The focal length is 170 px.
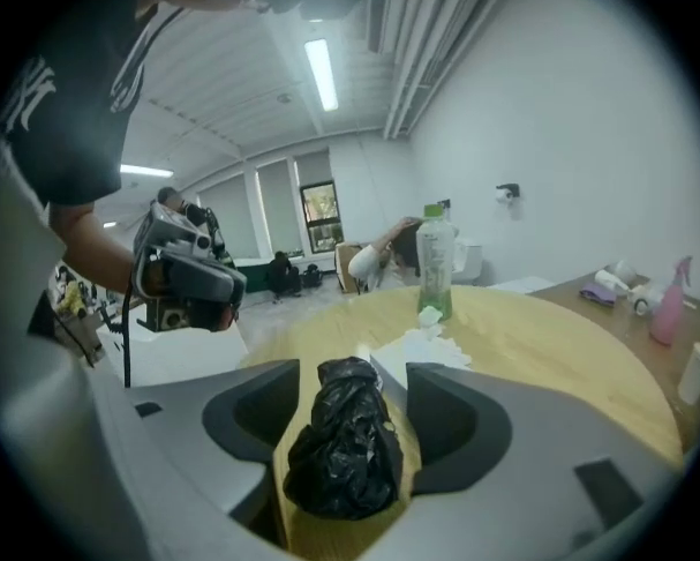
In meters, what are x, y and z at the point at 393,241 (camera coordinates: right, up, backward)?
(0.213, 0.188, -0.826)

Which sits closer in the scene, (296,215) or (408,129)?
(408,129)

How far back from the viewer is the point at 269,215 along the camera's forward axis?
10.786 ft

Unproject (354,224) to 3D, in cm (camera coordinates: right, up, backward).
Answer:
(8.5, 103.5, -314.8)

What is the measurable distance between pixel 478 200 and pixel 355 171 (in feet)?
7.196

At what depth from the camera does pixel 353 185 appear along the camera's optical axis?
292.7 centimetres

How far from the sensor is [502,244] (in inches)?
46.94

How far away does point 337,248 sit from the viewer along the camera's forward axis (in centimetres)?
220.0

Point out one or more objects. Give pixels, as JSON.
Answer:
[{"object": "pink spray bottle", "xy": [671, 304]}, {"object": "crumpled black bag", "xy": [348, 441]}]

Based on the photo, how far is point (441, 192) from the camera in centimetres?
205.2

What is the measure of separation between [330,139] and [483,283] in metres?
3.338

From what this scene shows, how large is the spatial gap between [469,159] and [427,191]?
1.183m

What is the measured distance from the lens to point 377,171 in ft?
9.210

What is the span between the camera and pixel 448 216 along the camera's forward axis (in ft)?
6.683

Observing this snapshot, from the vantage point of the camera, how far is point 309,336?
28.8cm

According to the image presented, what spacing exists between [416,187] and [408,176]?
0.253m

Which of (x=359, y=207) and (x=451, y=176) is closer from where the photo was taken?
(x=451, y=176)

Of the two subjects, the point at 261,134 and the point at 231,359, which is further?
the point at 261,134
